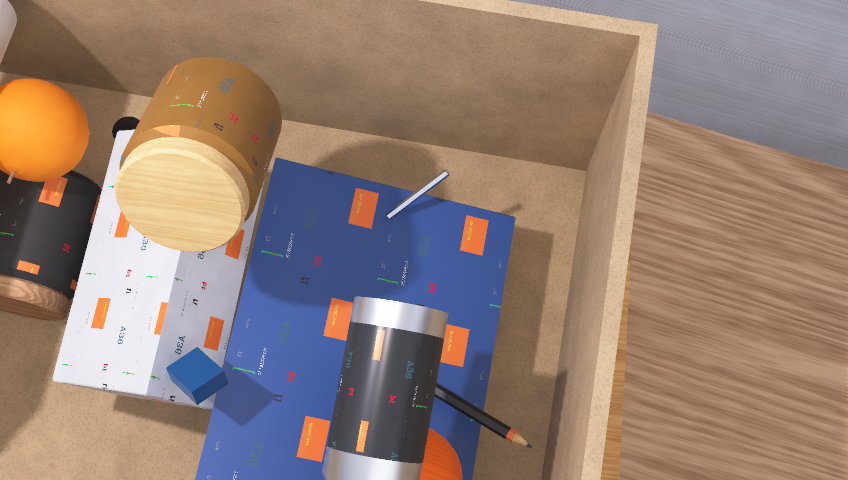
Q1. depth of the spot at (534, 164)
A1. 81.5 cm

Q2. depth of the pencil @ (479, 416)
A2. 67.4 cm

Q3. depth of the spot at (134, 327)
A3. 65.2 cm

